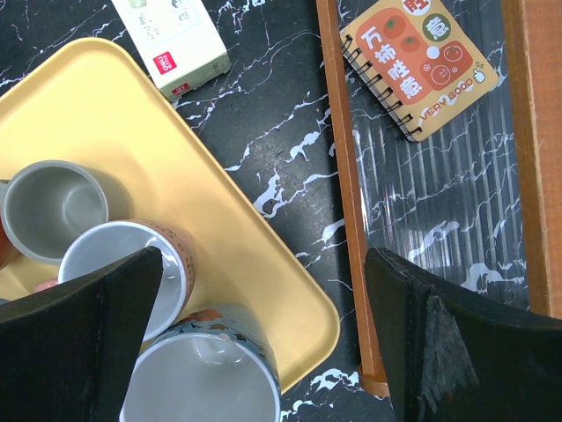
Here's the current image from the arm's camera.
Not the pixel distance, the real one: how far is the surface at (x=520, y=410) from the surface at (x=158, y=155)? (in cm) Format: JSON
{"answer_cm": 26.1}

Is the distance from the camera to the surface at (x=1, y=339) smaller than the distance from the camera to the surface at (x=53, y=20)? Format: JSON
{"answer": true}

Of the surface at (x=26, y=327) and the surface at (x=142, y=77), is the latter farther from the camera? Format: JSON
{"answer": true}

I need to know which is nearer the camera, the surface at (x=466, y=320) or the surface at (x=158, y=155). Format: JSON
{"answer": "surface at (x=466, y=320)"}

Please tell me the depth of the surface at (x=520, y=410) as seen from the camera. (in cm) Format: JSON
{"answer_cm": 6.2}

